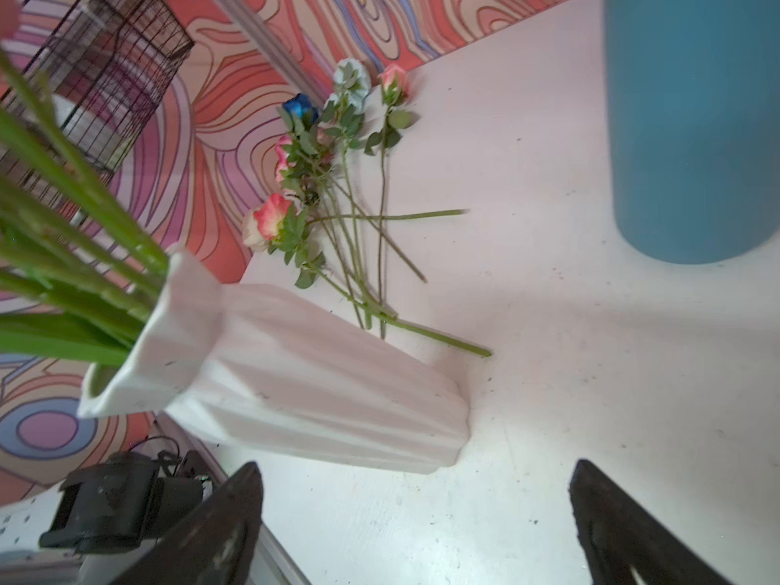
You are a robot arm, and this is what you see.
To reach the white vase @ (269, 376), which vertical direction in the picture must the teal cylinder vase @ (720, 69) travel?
Down.

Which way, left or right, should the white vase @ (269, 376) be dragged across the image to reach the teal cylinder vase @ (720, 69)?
Right.

